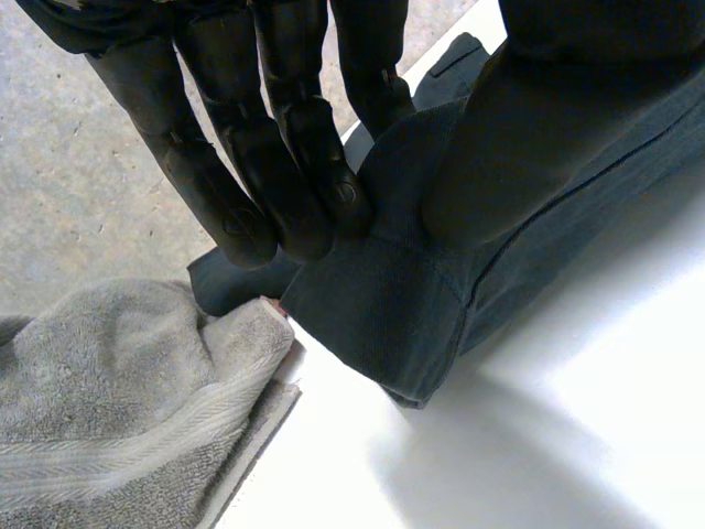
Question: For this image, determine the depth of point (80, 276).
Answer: approx. 609 mm

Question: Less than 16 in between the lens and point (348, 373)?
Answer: yep

